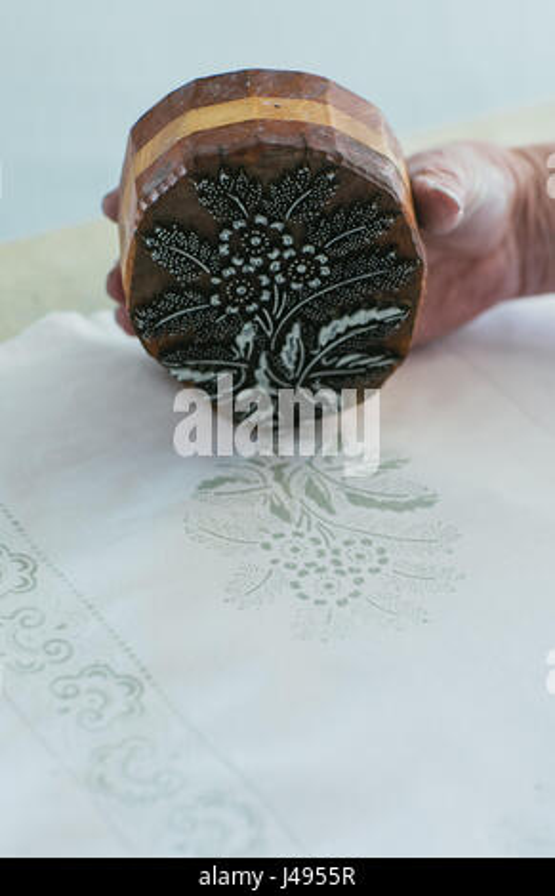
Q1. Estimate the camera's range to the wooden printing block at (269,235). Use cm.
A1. 65.8 cm

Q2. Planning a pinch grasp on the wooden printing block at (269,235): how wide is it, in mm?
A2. 117 mm

